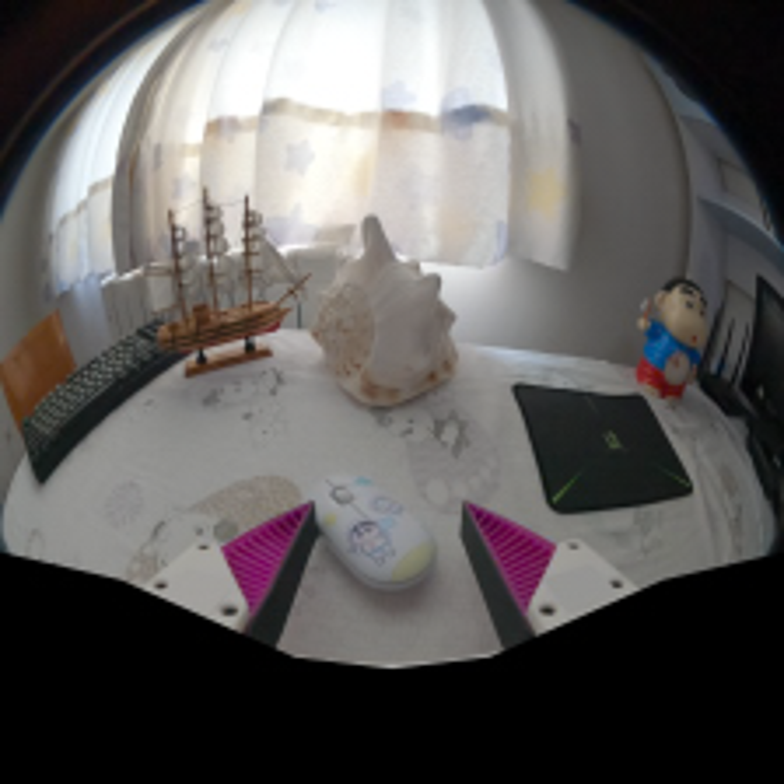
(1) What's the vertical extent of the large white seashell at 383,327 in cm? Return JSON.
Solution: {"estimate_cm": 15.7}
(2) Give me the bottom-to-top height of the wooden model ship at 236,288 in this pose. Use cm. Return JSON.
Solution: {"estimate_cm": 19.8}
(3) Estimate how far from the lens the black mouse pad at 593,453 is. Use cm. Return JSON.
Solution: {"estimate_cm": 27.9}
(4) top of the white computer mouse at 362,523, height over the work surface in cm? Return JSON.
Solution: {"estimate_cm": 2.6}
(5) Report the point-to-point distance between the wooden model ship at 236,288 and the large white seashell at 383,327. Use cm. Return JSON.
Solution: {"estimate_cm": 20.7}
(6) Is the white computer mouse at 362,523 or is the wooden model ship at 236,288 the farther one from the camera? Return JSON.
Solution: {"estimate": "wooden model ship"}
